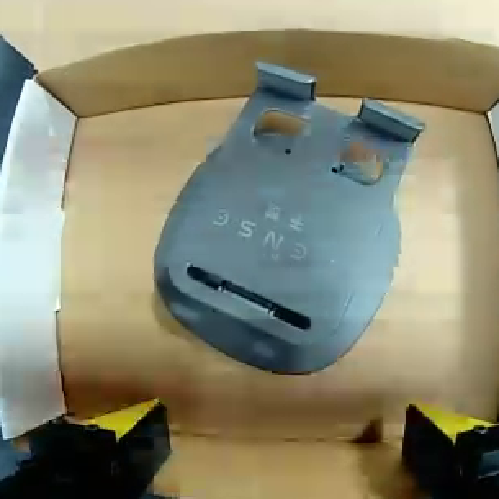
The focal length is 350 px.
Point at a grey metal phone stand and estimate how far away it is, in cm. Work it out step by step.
Pixel: (277, 244)
Opposite edges: (189, 180), (392, 269)
Span in the image = sqrt((392 - 189)^2 + (269 - 180)^2) = 222 px
Physical span ≈ 7.1 cm
Depth = focal length * physical span / span in the image = 350 * 7.1 / 222 = 11.2 cm
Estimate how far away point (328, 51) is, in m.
0.095
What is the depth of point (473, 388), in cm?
11.3
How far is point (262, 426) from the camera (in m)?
0.118
